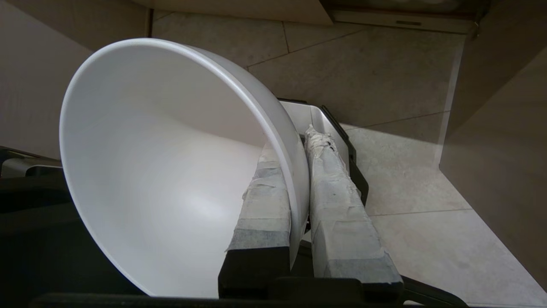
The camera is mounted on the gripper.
Say the depth of the dish seen at (171, 171). Answer in centimeters. Format: JSON
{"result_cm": 15.6}

Depth estimate for the point at (324, 40), please. Answer in centimeters. Format: JSON
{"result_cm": 103.3}

Please estimate how far the dish seen at (171, 171) lies from the point at (362, 94). Answer in centimeters. Format: JSON
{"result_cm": 96.2}

Give an estimate of the distance between the point at (324, 40) and the point at (406, 241). Answer in centimeters. Format: JSON
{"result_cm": 81.4}

